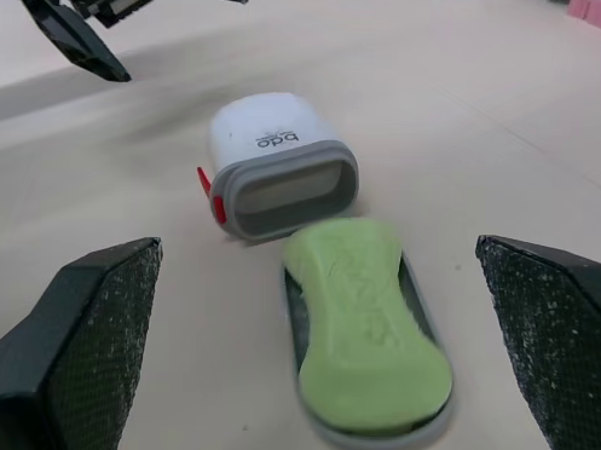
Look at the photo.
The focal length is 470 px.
Operator: Quick one: depth of the grey tray at pixel [290, 312]? A rough figure will do. Reply in plain English.
Robot: Close to 8 inches.
Operator: Please report the distance between the lens and point [301, 154]. A rough figure will do. Reply in plain English.
Robot: Point [301, 154] sits about 8 inches away.
Operator: How far does point [342, 280] lie from the point of view of this shot? A rough figure will do. Reply in plain English.
Robot: Maybe 7 inches.
Operator: Of the two, point [531, 334] and point [364, 315], which is closest to the camera? Reply in plain English.
Robot: The nearer one is point [531, 334].
Operator: is point [530, 301] more distant from the lens than point [449, 356]
Robot: No.
